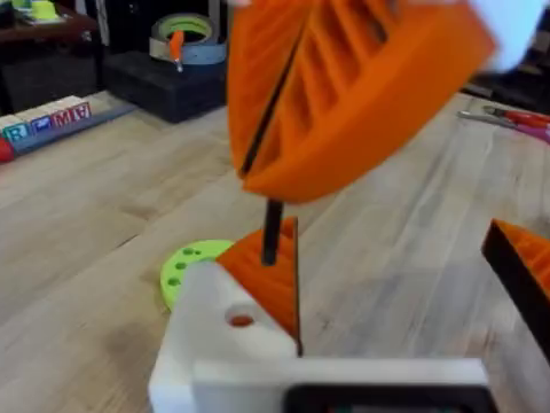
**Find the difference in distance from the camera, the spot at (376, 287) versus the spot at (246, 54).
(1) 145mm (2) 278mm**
(2)

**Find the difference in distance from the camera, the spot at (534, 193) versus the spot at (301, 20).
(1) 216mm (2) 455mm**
(2)

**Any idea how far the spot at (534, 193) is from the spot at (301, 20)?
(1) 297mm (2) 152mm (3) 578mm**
(3)

